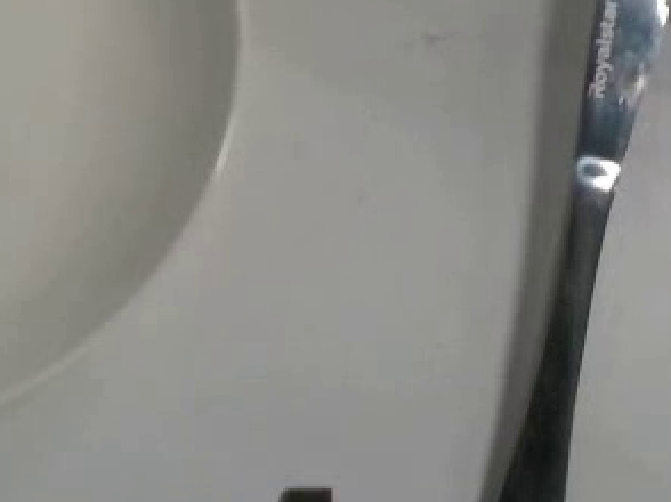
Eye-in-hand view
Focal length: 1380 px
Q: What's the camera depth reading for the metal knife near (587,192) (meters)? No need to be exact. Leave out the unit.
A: 0.34
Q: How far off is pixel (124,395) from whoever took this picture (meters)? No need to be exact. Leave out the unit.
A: 0.32
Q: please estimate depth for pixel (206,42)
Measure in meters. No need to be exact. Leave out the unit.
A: 0.32
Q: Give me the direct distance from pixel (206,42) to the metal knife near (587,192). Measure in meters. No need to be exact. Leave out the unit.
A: 0.10
